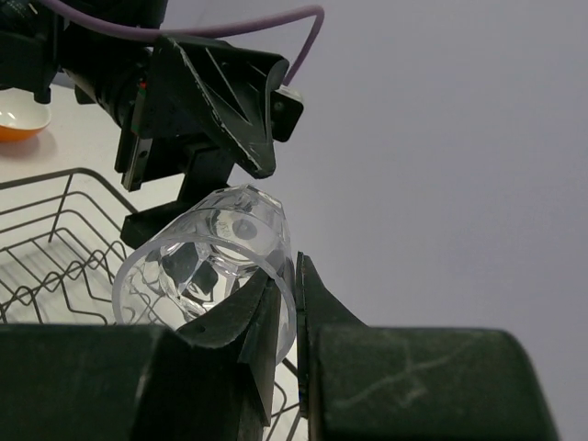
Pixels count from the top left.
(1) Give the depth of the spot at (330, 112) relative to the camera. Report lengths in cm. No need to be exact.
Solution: Depth: 62 cm.
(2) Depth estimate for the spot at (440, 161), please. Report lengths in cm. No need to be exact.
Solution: It's roughly 52 cm from the lens.
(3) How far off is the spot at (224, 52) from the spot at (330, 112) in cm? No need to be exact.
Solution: Roughly 43 cm in a straight line.
